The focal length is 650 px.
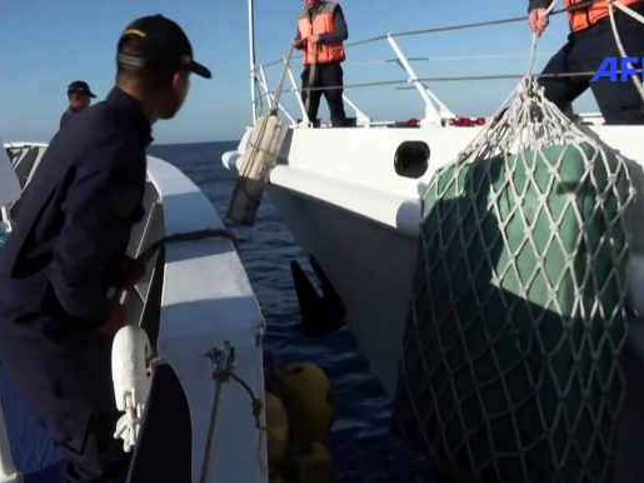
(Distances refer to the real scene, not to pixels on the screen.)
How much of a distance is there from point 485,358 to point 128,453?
1198 mm

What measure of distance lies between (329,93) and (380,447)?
9.02 ft

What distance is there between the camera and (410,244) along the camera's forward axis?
2.95 m

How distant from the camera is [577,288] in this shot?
204cm

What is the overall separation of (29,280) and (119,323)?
262 millimetres

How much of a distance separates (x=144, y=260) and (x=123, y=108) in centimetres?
48

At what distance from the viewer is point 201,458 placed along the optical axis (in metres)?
1.04

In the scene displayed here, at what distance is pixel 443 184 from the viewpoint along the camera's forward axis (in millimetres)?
2437

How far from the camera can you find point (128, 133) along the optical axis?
1551 millimetres

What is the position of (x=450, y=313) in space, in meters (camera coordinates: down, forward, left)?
(0.26, 2.34, -0.46)

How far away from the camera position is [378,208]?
305 cm

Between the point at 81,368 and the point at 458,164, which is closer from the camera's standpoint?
the point at 81,368

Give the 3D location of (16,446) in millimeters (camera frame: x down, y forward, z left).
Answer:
(847, 2703, 1264)

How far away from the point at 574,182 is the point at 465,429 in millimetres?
934

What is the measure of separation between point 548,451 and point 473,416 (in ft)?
0.90

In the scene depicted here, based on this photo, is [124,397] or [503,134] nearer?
[124,397]

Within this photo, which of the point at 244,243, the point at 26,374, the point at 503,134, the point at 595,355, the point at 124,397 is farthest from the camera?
the point at 244,243

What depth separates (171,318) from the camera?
45.8 inches

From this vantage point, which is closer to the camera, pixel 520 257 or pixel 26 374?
pixel 26 374

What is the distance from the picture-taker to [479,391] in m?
2.26

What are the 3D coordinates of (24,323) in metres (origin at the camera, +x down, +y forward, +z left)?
(0.21, 1.67, 0.76)

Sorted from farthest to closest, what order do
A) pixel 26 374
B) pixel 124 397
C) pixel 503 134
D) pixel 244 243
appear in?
1. pixel 244 243
2. pixel 503 134
3. pixel 26 374
4. pixel 124 397

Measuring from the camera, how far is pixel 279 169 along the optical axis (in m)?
4.48
